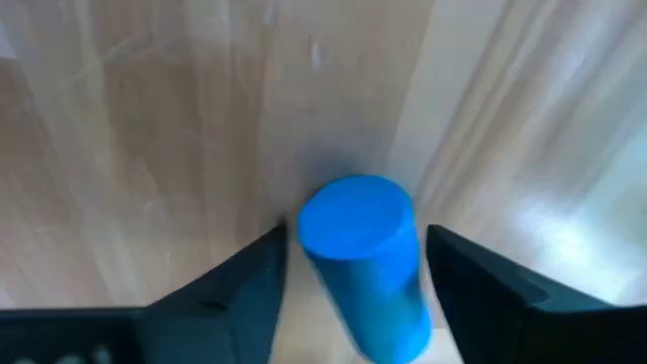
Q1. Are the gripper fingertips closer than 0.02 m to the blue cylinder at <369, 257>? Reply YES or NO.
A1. NO

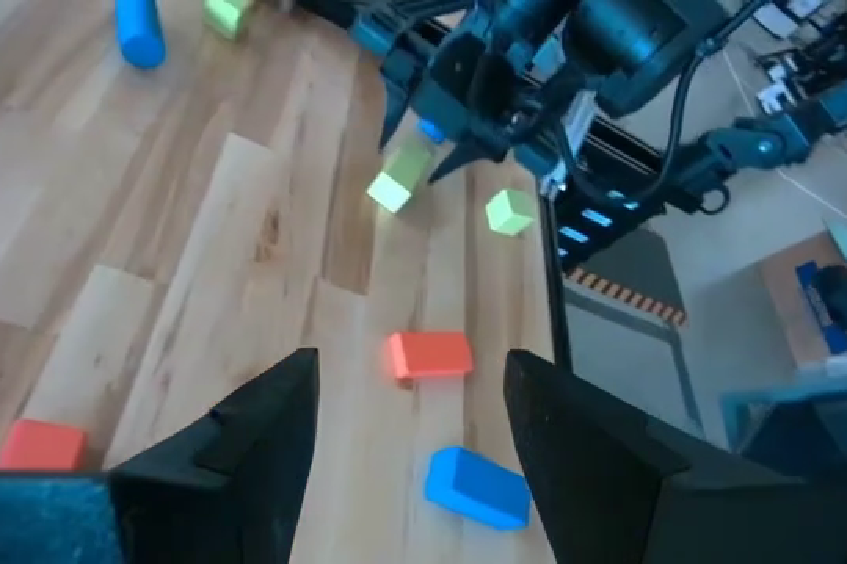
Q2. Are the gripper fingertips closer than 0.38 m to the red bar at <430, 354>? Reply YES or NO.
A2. YES

